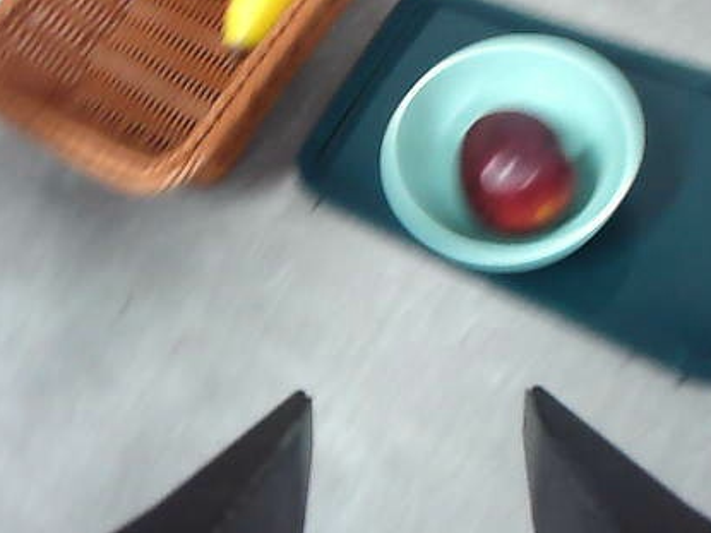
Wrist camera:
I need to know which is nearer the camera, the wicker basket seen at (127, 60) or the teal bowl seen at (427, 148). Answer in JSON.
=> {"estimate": "teal bowl"}
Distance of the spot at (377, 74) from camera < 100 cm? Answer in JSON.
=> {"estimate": true}
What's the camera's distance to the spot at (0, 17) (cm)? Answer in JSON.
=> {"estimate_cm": 48.2}
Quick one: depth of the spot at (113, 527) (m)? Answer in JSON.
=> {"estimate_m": 0.408}
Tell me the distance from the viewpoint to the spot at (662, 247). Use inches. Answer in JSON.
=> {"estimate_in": 14.8}
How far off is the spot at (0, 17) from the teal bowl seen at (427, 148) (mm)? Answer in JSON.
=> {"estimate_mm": 280}
